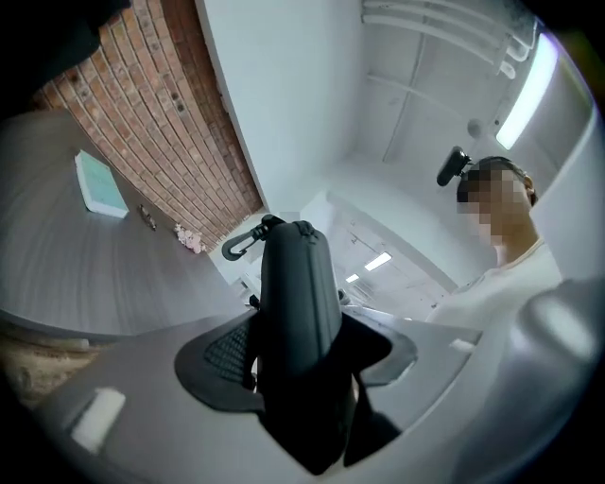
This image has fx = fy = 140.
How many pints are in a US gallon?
8 pints
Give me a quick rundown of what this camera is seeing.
It's a fisheye view of an indoor room, with a black item with a clip on it in the centre and dark grey surfaces around it. A person with a blurred face and a light top is on the right, with a black device on their head. There's a brick wall at upper left, and white walls and ceiling with bright strip lights elsewhere.
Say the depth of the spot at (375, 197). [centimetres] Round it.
About 153 cm.
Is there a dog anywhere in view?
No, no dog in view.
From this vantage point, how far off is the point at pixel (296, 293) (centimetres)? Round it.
About 9 cm.
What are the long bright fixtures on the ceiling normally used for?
They're used to light up the room.
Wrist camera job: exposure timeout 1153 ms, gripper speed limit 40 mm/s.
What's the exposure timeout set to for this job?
1153 ms
